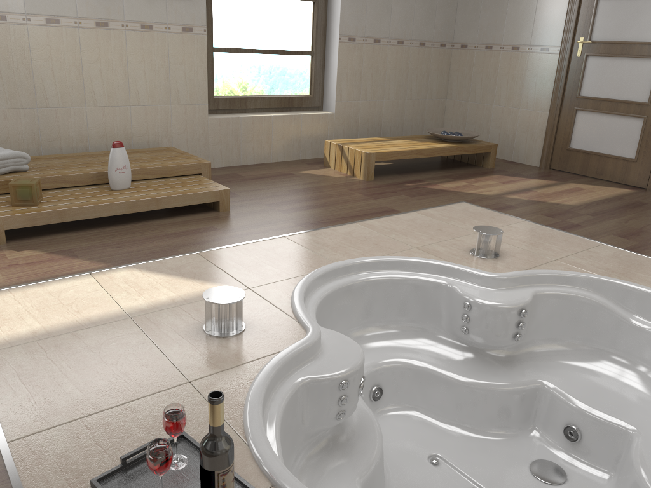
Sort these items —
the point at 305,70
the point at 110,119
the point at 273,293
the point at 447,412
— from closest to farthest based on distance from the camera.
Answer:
1. the point at 273,293
2. the point at 447,412
3. the point at 110,119
4. the point at 305,70

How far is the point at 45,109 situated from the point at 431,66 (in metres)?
3.67

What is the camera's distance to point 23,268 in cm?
244

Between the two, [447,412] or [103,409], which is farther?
[447,412]

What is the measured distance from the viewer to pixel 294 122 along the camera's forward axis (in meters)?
4.90

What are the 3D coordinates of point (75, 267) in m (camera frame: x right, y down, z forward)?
(-1.10, 0.10, 2.48)

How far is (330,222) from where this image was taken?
330 cm

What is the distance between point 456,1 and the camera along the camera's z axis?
5665 mm

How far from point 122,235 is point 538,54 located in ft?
13.3

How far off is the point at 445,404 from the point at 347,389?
0.85 m

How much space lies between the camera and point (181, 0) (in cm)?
400

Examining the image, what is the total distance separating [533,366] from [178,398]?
1.73 meters

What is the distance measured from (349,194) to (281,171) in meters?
0.83

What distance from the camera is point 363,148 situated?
14.7 feet

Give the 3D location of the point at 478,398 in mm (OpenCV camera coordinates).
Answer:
(679, 685, 2505)

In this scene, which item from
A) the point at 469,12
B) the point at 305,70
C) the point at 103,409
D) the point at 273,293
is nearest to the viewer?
the point at 103,409

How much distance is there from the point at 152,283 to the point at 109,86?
83.1 inches

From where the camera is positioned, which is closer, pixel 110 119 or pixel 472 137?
pixel 110 119

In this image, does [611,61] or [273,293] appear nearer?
[273,293]

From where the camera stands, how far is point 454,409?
2553mm

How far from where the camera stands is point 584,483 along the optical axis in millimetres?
2277

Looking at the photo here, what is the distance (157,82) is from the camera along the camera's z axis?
4073mm

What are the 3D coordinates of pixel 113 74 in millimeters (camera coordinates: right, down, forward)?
(-1456, -1168, 3871)
